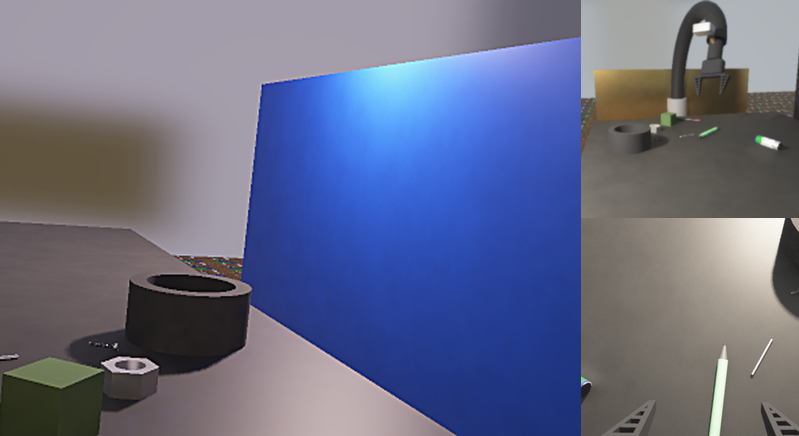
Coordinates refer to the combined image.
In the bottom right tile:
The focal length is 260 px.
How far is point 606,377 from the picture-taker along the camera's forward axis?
0.297 metres

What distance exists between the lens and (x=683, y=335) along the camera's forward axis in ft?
0.963

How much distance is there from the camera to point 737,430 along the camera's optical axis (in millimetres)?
255

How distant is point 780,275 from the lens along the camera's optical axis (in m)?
0.292

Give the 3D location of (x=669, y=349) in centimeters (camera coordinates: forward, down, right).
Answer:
(29.2, 2.6, -2.2)

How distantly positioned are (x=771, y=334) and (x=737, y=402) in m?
0.081

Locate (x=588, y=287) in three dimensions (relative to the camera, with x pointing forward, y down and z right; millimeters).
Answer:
(335, -49, -126)

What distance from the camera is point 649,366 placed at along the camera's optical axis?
0.955 feet

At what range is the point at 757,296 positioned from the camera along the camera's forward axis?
0.290 meters

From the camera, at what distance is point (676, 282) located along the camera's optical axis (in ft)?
1.032

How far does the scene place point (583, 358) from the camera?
0.309 metres

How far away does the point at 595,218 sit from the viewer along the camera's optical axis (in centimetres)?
36.5

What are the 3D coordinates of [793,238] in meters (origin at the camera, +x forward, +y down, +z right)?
(0.267, -0.095, 0.111)
